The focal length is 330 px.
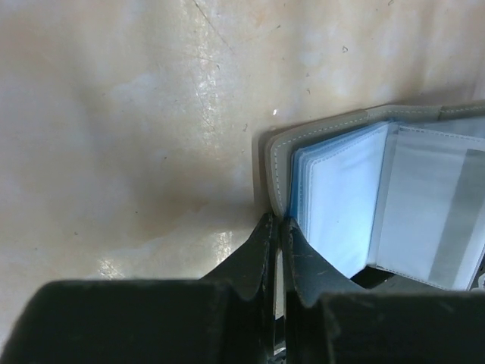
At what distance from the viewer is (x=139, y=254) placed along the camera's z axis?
0.13 m

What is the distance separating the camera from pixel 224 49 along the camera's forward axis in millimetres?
107

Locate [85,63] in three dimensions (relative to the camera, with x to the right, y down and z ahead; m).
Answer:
(-0.041, -0.032, 0.092)

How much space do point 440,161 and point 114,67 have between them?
137 millimetres

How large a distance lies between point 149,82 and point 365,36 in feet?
0.29

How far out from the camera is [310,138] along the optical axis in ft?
0.45

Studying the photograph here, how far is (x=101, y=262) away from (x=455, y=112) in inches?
7.51

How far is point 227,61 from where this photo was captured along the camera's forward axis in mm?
109

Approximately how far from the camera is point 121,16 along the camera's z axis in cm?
9.0

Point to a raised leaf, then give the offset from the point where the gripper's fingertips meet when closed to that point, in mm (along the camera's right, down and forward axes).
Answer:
(444, 206), offset (82, -8, 0)

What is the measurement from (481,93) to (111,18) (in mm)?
215

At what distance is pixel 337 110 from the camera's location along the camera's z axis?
0.14 meters

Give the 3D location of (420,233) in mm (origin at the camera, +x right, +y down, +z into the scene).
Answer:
(94, 28, 164)

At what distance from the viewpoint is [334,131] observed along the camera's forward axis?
142 millimetres

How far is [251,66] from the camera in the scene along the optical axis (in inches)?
4.48

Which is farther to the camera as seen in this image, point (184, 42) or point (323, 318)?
point (184, 42)

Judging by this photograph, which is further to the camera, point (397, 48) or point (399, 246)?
point (399, 246)

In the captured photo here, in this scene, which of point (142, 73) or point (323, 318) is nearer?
point (323, 318)
